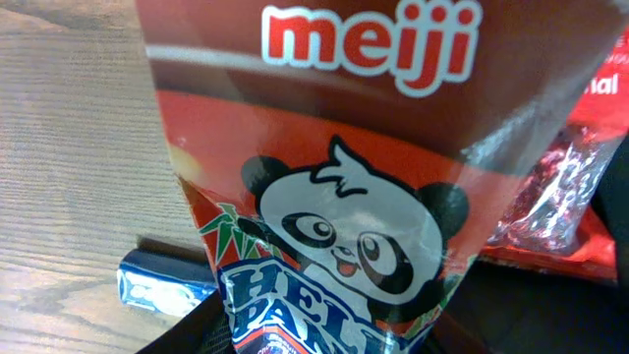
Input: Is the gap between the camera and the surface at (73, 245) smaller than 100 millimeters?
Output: nope
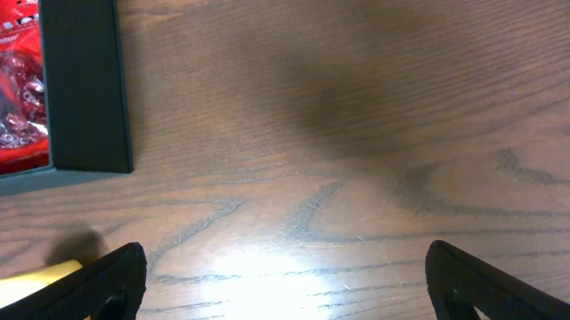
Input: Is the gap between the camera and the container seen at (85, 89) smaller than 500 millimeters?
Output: yep
